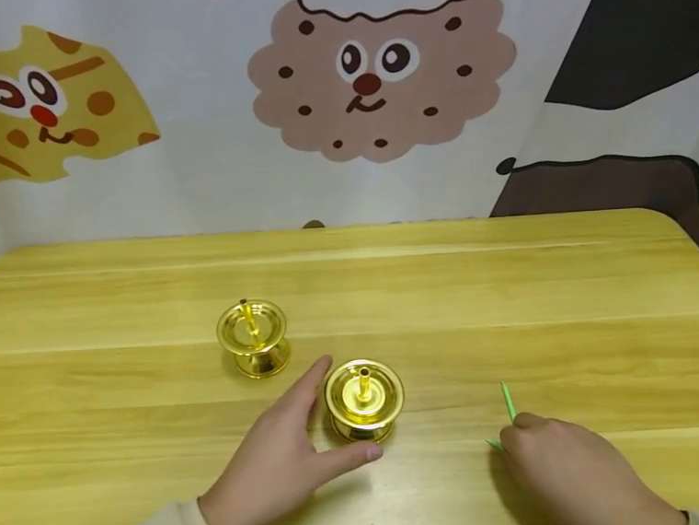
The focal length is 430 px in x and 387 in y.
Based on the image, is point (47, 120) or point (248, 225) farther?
point (248, 225)

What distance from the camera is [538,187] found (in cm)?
63.7

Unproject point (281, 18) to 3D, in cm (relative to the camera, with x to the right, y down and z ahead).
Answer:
(-6.1, -23.9, 37.4)

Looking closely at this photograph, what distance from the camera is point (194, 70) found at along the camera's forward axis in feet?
1.339

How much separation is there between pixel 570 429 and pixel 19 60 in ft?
1.991

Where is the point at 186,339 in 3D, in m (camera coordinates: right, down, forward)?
(-0.201, 0.105, 0.523)

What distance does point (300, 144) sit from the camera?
509 mm

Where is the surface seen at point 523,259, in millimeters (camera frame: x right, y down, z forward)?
(241, -5, 613)

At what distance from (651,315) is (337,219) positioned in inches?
16.92

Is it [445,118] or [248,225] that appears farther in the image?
[248,225]

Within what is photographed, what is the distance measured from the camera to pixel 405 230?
0.644m

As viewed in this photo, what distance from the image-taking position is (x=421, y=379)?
0.493m

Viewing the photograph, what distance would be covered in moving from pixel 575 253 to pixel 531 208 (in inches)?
3.69

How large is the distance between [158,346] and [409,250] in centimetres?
35.8

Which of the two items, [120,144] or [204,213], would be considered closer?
[120,144]

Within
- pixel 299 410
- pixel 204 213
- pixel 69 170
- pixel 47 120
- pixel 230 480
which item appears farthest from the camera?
pixel 204 213

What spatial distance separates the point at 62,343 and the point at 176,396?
0.183 m

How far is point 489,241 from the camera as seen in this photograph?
63.2 cm

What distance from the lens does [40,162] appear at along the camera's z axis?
48.5cm

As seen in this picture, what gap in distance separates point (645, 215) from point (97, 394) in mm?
779

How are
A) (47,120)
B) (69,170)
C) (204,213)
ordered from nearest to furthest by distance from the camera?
1. (47,120)
2. (69,170)
3. (204,213)

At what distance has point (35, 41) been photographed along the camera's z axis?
1.211ft

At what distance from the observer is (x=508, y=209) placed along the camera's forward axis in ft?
2.154
